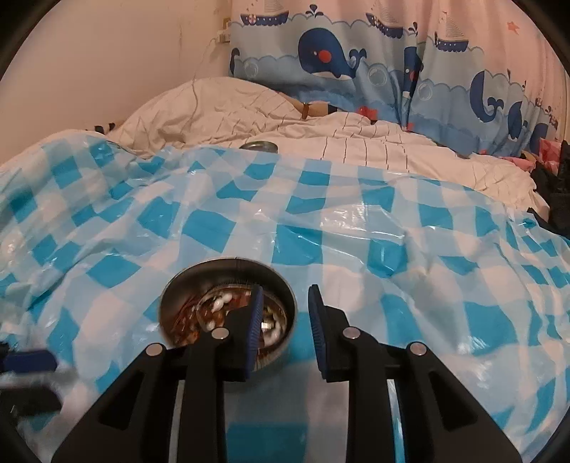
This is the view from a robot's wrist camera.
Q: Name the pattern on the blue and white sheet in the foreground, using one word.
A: checked
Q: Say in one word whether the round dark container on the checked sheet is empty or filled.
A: filled
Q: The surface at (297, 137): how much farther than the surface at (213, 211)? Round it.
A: Approximately 33 cm.
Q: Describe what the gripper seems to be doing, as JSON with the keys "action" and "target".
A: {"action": "reaching towards", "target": "round dark container with items inside"}
